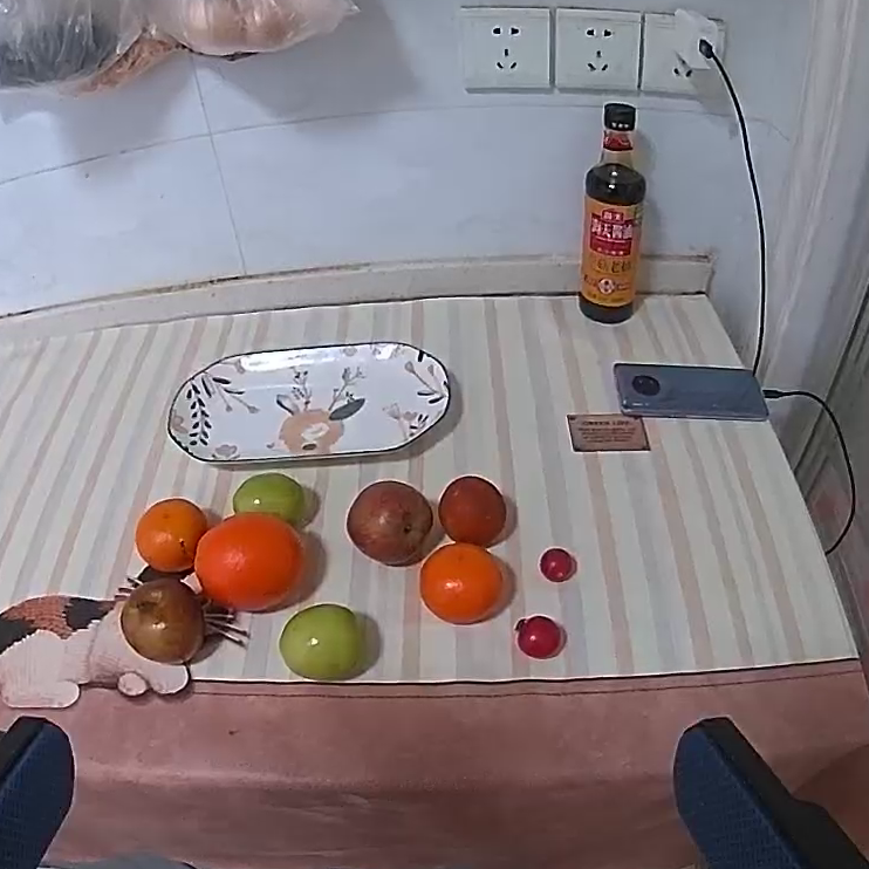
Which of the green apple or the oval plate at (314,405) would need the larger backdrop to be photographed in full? the oval plate
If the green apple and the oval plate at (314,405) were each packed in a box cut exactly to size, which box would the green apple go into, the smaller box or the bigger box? the smaller box
